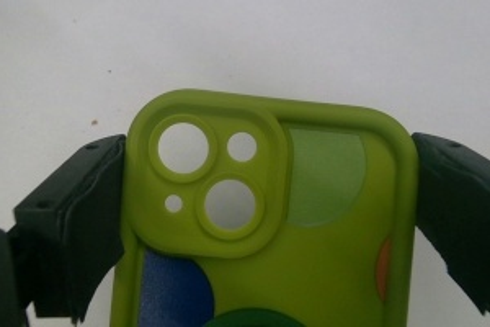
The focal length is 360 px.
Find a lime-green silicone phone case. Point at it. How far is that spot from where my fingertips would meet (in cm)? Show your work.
Where the fingertips would meet: at (262, 151), depth: about 11.2 cm
Lime-green silicone phone case: at (267, 223), depth: about 8.6 cm
Ahead = object depth - fingertip depth = 8.6 - 11.2 = -2.6 cm
Right of the fingertips: about -0.1 cm
Down from the fingertips: about 1.6 cm
Total distance = sqrt(ahead^2 + right^2 + down^2) = sqrt((-2.6)^2 + (-0.1)^2 + 1.6^2) = 3.1 cm
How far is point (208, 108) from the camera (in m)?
0.09
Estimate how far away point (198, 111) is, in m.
0.09
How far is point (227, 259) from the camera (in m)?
0.09
